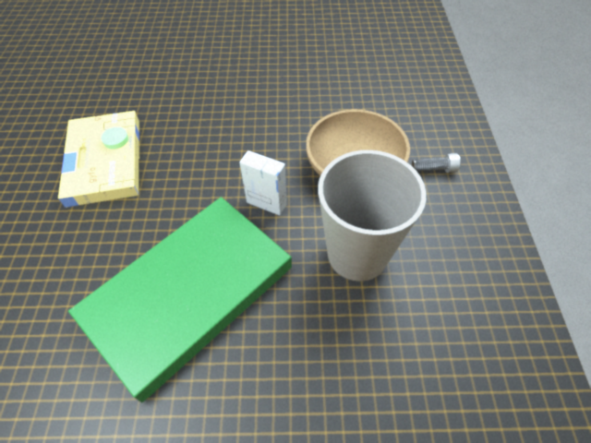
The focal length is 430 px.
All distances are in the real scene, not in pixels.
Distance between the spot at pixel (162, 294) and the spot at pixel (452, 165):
30.0 cm
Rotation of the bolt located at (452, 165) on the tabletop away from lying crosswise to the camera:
4°
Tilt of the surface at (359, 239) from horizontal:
83°
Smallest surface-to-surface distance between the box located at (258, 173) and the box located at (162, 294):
2.0 cm
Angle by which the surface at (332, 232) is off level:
83°
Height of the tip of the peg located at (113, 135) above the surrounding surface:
0.7 cm
